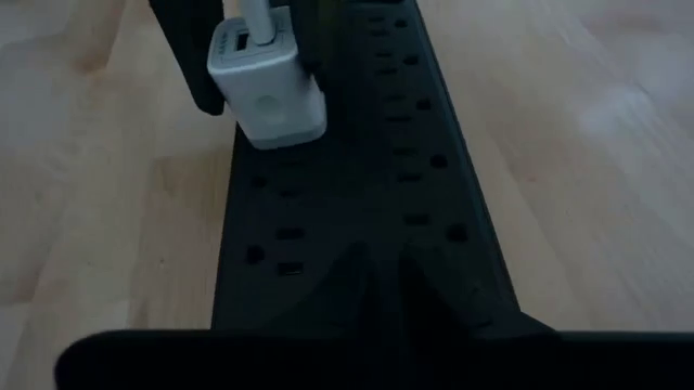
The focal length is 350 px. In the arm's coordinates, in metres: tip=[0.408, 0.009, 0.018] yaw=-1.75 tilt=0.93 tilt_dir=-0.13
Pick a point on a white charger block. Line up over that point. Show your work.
White charger block: pixel (273, 95)
Going straight down, the gripper lands at: (382, 257)
Gap right in the image ≈ -0.034 m
Gap up in the image ≈ 0.052 m
Image right, in the arm's axes = (cos(yaw), sin(yaw)) = (cos(-1.75), sin(-1.75)) = (-0.178, -0.984)
Image up, in the arm's axes = (-sin(yaw), cos(yaw)) = (0.984, -0.178)
Move = gap right · image right + gap up · image up = -0.034 · (-0.178, -0.984) + 0.052 · (0.984, -0.178) = (0.057, 0.024) m
Target = tip + move = (0.408, 0.009) + (0.057, 0.024) = (0.465, 0.033) m
Length of the move = √(0.057² + 0.024²) = 0.062 m
Lined up already (within 0.02 m)? 0.062 ≥ 0.02, so no
